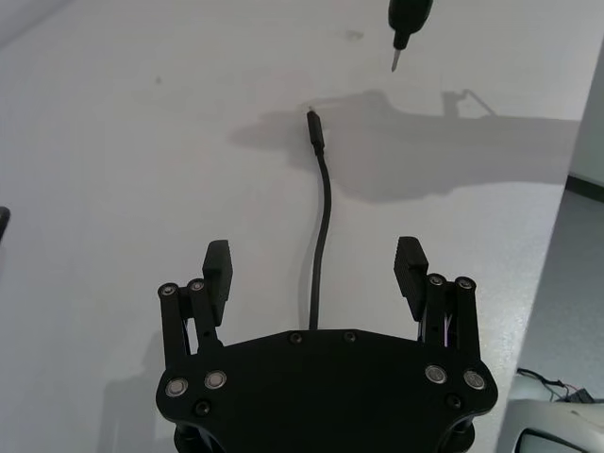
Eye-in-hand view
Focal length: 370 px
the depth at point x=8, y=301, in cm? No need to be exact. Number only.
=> 23
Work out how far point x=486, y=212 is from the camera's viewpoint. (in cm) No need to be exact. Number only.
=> 25
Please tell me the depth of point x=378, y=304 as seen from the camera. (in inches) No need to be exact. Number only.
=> 9
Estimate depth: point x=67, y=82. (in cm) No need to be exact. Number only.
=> 33
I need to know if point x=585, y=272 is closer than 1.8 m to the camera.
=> Yes.
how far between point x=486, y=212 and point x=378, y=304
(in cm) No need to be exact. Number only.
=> 10
